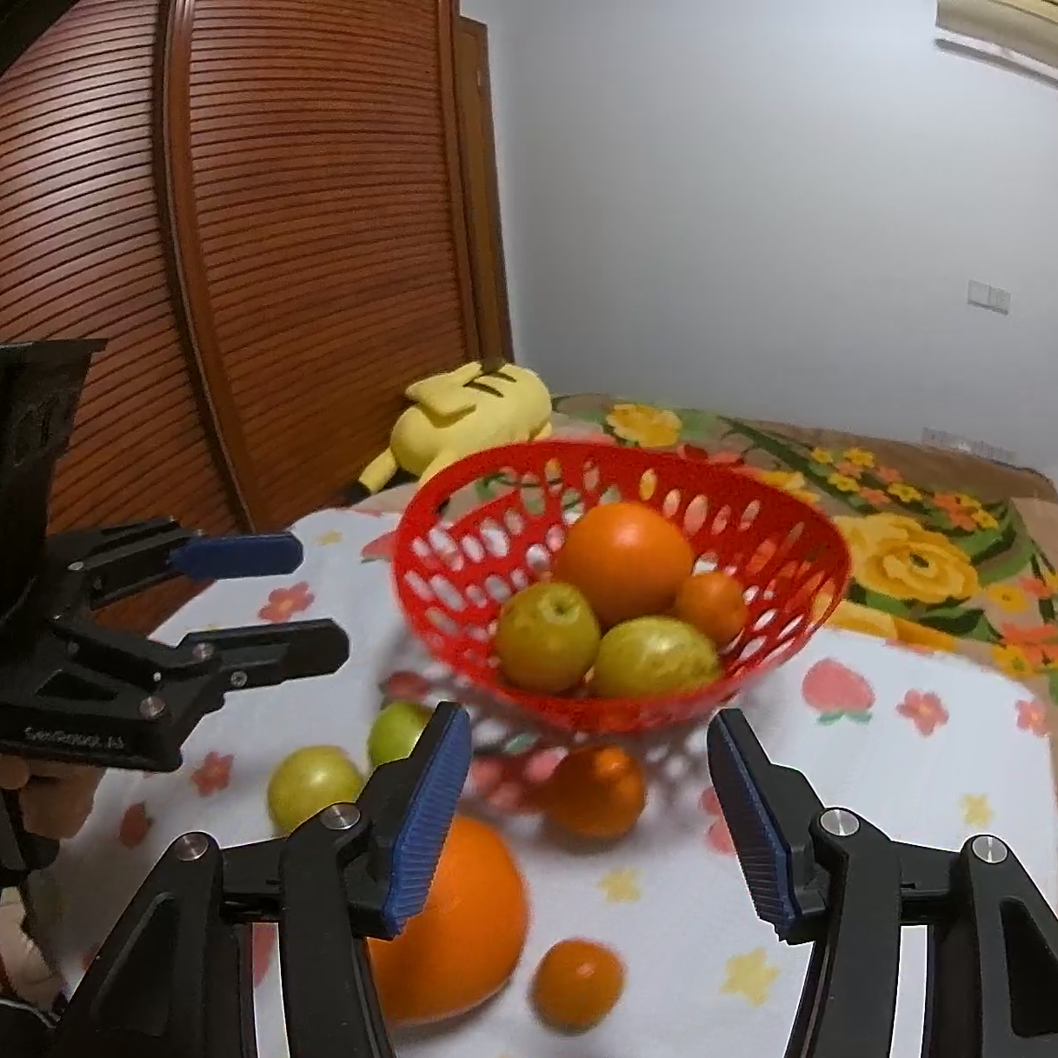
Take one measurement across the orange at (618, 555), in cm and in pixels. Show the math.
Real size ~ 7.6 cm
Edges: (582, 518), (670, 607)
Size in the image = sqrt((670 - 582)**2 + (607 - 518)**2) = 125 px
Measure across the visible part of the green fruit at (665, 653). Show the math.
Real size ~ 6.2 cm
Edges: (595, 661), (715, 649)
Size in the image = sqrt((715 - 595)**2 + (661 - 649)**2) = 121 px
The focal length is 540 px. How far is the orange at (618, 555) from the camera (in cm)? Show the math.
Depth = focal length * real size / size in the image = 540 * 7.6 / 125 = 32.8 cm
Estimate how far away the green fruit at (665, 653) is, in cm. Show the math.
Depth = focal length * real size / size in the image = 540 * 6.2 / 121 = 27.7 cm
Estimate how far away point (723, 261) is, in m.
1.701
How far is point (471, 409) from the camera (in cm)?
102.8
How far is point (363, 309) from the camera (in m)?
0.901
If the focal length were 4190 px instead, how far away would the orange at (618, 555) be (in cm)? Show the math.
Depth = focal length * real size / size in the image = 4190 * 7.6 / 125 = 254.8 cm
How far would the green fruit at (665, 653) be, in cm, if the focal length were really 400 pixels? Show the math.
Depth = focal length * real size / size in the image = 400 * 6.2 / 121 = 20.5 cm
